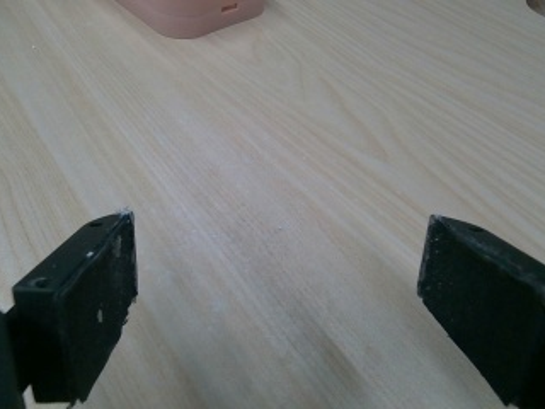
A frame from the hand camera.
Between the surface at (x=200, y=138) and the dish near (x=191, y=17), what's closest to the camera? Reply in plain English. It looks like the surface at (x=200, y=138) is nearer.
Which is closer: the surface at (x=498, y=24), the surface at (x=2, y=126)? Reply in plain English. The surface at (x=2, y=126) is closer to the camera.
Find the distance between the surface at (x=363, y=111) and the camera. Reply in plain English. 206 millimetres.
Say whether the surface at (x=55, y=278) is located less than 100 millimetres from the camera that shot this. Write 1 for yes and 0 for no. 1
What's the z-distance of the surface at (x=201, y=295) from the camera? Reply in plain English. The surface at (x=201, y=295) sits about 131 millimetres away.
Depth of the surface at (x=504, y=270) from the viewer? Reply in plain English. Its depth is about 75 millimetres.
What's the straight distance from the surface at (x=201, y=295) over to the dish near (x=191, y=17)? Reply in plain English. Just about 170 millimetres.
